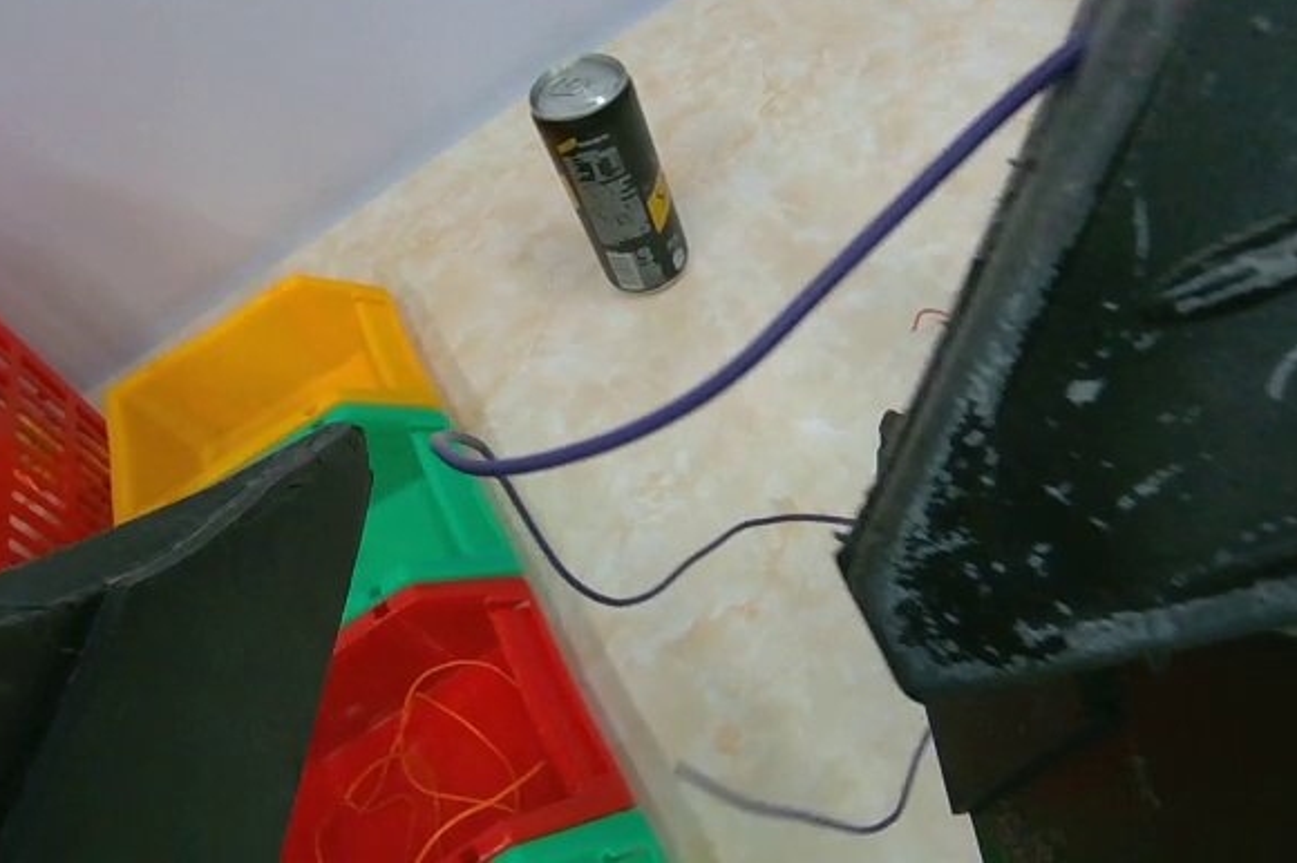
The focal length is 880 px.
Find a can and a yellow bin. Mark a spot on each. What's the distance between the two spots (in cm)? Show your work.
Can: at (589, 119), depth: about 45.0 cm
Yellow bin: at (316, 347), depth: about 58.2 cm
Difference in the image plane: about 22.1 cm
Depth difference = 58.2 - 45.0 = 13.2 cm
Straight-line distance = sqrt(difference in the image plane^2 + depth difference^2) = sqrt(22.1^2 + 13.2^2) = 25.7 cm
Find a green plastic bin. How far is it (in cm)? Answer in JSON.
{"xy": [434, 495], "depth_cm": 46.4}
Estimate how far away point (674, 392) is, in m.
0.510
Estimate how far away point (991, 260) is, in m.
0.065
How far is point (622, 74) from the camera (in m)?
0.458
